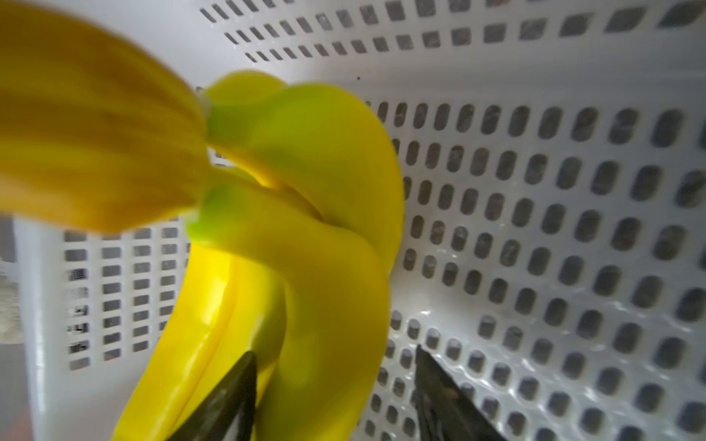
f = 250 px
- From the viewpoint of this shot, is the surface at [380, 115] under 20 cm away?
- yes
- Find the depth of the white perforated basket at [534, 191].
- about 9.2 cm
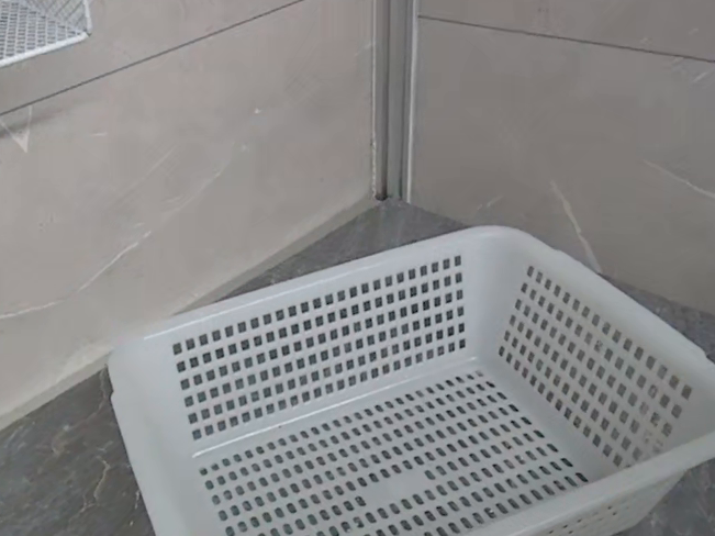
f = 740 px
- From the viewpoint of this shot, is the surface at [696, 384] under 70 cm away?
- yes
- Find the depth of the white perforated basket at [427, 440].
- about 58.6 cm
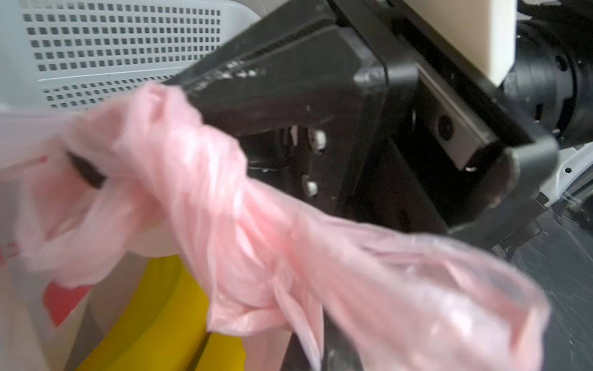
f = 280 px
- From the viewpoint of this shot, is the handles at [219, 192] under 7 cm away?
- yes
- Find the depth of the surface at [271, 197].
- about 6.5 cm
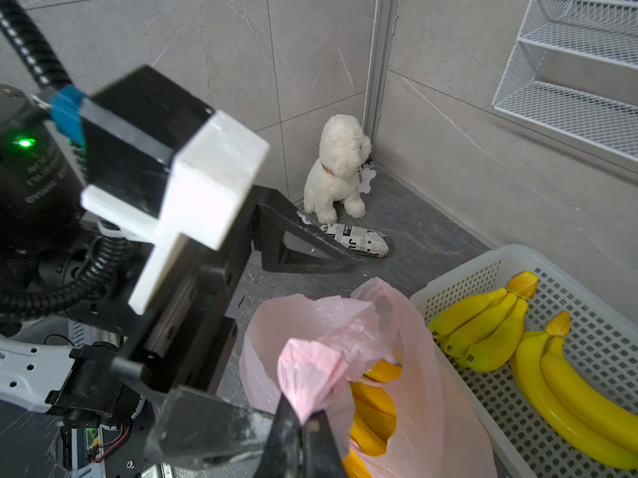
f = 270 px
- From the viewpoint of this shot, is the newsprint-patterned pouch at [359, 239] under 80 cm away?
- yes
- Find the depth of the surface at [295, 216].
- about 17.1 cm
